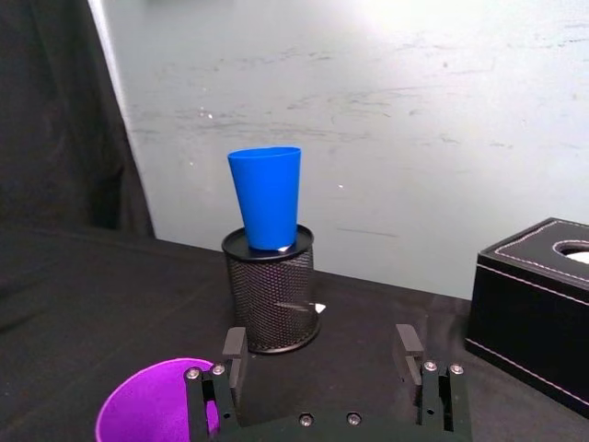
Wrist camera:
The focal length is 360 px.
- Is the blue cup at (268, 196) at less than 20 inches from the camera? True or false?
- True
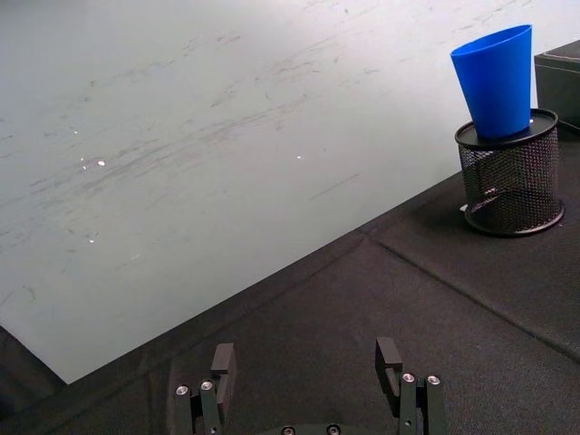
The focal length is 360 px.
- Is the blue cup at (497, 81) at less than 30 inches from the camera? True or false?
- True
